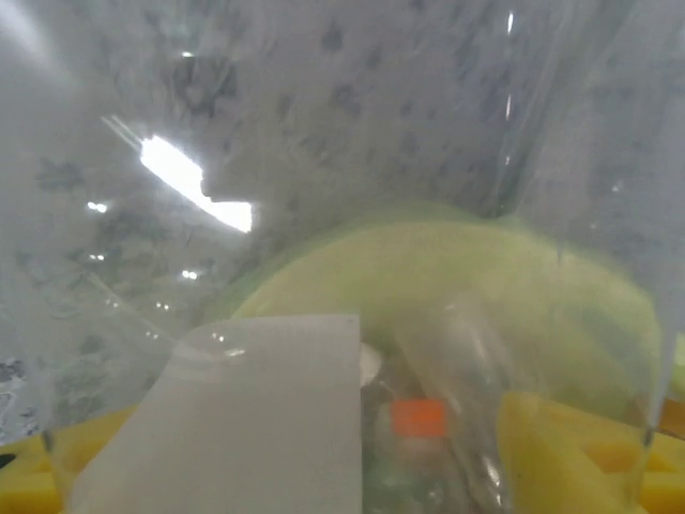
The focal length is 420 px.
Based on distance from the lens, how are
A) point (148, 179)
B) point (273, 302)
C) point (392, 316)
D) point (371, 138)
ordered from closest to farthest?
point (148, 179), point (273, 302), point (371, 138), point (392, 316)

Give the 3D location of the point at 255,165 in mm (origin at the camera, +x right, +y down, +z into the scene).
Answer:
(-42, -42, 191)

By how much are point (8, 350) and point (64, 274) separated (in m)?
0.04

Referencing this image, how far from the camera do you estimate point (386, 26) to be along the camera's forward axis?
0.20 meters

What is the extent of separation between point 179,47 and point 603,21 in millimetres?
380

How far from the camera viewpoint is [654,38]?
351 millimetres

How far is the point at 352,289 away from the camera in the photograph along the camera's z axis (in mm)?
277

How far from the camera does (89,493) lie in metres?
0.06

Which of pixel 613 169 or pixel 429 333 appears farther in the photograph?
pixel 613 169

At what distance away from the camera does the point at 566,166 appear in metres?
0.48

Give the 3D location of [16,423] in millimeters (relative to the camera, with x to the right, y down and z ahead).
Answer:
(-145, 73, 182)

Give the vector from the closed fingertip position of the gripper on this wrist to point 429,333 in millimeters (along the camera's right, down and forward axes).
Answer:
(62, 24, 234)

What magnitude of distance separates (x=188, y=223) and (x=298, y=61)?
83 millimetres

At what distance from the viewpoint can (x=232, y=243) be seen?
21.5cm

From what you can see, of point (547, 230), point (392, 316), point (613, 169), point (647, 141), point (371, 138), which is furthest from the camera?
point (547, 230)

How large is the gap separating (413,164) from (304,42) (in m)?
0.16

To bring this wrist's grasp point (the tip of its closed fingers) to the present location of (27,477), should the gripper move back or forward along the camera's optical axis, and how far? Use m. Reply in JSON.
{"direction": "back", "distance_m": 0.035}

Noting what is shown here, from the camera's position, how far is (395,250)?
264 mm

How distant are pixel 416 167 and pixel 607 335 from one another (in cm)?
17.1

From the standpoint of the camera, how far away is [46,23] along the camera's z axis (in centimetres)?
10.5

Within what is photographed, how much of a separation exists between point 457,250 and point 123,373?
0.20 meters

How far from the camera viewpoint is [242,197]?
0.653 ft

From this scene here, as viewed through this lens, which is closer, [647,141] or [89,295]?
[89,295]

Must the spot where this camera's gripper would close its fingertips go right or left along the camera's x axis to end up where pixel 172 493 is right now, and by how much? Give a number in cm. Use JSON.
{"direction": "left", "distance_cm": 2.5}

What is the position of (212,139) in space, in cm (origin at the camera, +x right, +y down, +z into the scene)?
(-5.3, -4.6, 16.4)

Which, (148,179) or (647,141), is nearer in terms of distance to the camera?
(148,179)

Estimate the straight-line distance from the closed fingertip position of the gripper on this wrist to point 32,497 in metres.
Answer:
0.06
